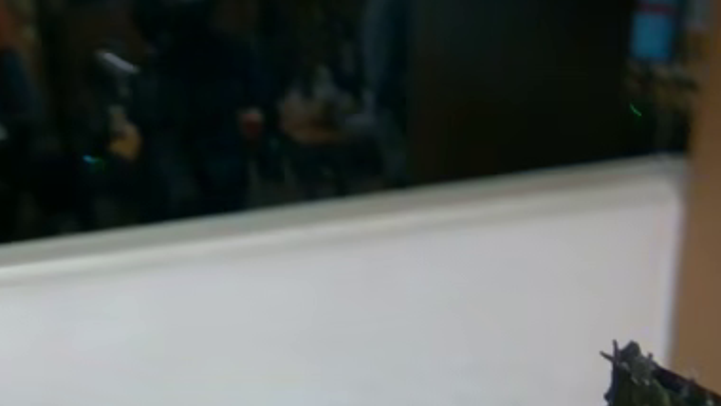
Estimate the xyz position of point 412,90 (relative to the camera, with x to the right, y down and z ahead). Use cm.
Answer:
(6.1, -13.9, 77.6)

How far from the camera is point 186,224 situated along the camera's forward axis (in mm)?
604

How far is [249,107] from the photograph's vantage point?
75.5 centimetres

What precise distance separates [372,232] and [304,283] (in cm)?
8.7

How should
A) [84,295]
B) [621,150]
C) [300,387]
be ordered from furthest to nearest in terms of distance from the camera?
[621,150] → [300,387] → [84,295]

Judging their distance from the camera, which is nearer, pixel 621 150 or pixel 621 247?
pixel 621 247

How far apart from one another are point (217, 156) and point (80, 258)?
239mm

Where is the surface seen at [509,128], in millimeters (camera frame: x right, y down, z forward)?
(177, -91, 780)

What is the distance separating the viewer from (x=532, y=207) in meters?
0.673

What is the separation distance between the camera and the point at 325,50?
0.757 metres

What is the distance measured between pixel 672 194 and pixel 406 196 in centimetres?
29.0

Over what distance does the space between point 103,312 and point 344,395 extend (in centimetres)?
27.6

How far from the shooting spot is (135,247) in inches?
22.82

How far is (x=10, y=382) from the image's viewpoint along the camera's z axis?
22.63 inches

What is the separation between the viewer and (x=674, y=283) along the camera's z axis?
73.5 centimetres

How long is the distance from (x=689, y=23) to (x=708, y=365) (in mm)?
356

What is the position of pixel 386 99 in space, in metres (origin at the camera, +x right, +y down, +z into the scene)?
(0.029, -0.128, 0.778)

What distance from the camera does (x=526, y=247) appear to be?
0.685 m

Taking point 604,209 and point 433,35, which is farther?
point 433,35

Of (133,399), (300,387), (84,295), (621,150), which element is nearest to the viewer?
(84,295)

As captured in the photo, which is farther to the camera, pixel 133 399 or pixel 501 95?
pixel 501 95

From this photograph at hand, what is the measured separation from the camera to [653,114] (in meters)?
0.734

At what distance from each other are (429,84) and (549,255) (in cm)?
24.6
